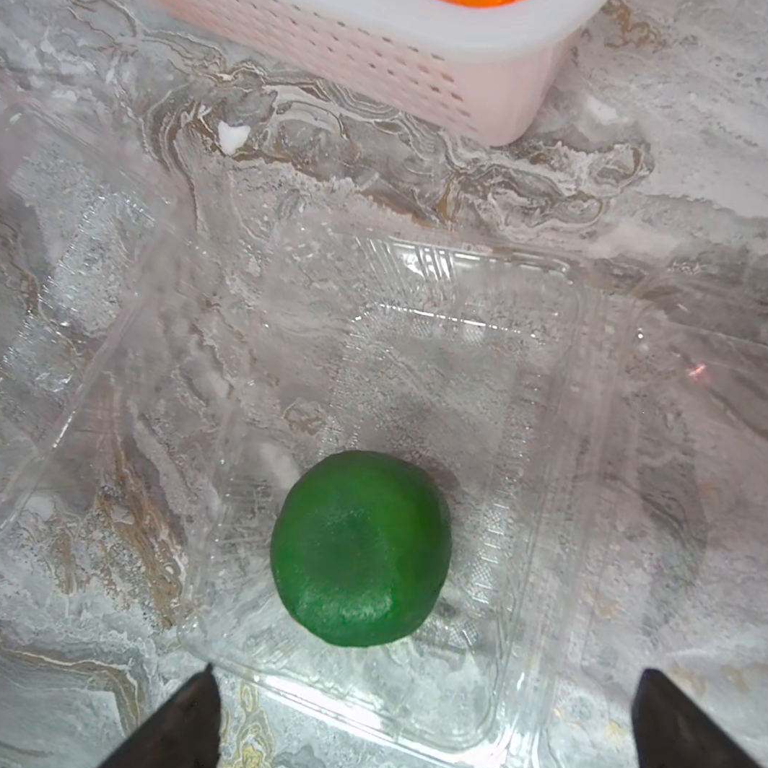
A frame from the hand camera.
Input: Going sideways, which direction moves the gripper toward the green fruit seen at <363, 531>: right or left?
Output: left
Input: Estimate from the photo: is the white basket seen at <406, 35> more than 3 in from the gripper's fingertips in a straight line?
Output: Yes
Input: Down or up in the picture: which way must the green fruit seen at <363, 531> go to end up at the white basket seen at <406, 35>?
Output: up
